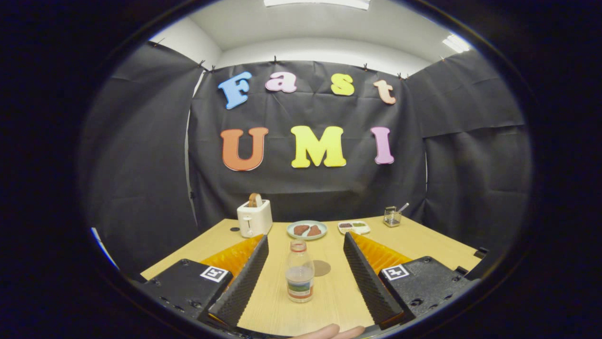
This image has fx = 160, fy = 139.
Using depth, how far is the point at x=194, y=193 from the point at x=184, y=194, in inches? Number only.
3.9
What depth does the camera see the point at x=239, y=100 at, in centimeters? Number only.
94.1
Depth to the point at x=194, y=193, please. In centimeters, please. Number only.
87.6
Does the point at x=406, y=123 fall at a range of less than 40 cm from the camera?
nope
